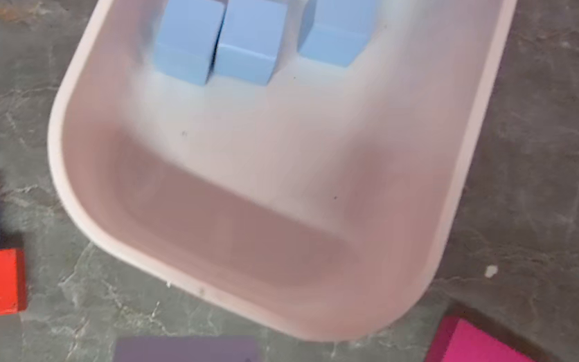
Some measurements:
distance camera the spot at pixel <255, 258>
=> 246 millimetres
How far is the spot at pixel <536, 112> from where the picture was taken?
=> 305 millimetres
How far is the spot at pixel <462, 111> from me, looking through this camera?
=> 220 millimetres
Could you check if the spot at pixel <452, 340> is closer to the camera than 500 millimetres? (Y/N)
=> Y
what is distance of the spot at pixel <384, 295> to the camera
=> 199 millimetres
